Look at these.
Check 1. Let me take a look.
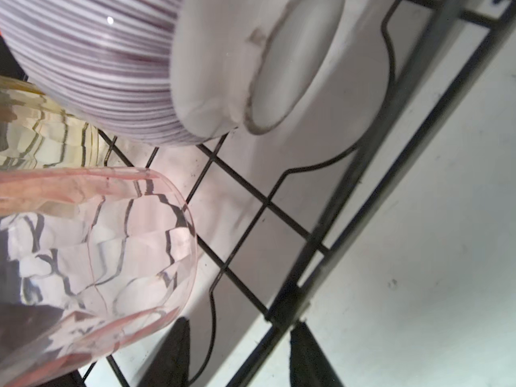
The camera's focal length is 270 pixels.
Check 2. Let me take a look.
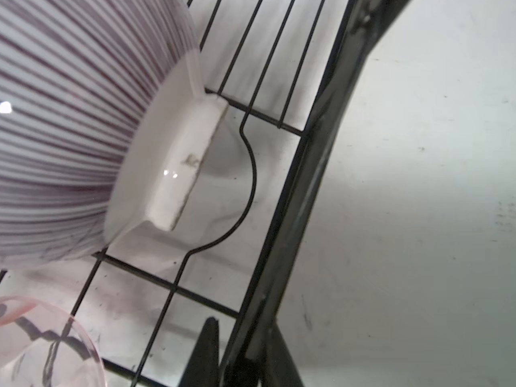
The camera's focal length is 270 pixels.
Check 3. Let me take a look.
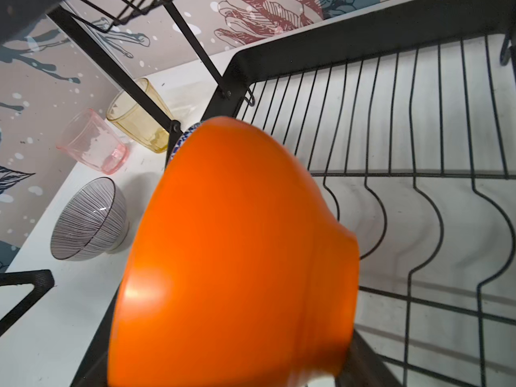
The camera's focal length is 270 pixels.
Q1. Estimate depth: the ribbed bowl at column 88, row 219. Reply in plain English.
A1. Looking through the camera, the ribbed bowl at column 88, row 219 is about 15.2 in away.

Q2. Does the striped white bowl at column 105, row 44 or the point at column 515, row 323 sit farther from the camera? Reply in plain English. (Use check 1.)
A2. Given the striped white bowl at column 105, row 44 and the point at column 515, row 323, the farther one from the lens is the point at column 515, row 323.

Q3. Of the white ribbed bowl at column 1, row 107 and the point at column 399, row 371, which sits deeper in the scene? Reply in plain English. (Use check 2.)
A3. Looking at the white ribbed bowl at column 1, row 107 and the point at column 399, row 371, the one further back is the point at column 399, row 371.

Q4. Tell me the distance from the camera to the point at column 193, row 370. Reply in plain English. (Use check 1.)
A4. From where the picture was taken, the point at column 193, row 370 is about 6.2 in away.

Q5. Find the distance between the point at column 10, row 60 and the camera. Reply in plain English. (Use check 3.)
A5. The camera sees the point at column 10, row 60 at a depth of 20.3 in.

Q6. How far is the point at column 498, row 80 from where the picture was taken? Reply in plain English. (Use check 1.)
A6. The distance from the camera to the point at column 498, row 80 is 4.2 in.

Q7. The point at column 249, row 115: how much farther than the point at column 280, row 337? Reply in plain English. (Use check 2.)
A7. Depth-wise, the point at column 249, row 115 exceeds the point at column 280, row 337 by 3.1 in.

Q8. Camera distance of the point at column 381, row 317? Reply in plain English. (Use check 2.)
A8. The point at column 381, row 317 is at a depth of 6.2 in.

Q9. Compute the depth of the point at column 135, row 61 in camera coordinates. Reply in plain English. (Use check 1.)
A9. The point at column 135, row 61 sits 2.4 in from the camera.

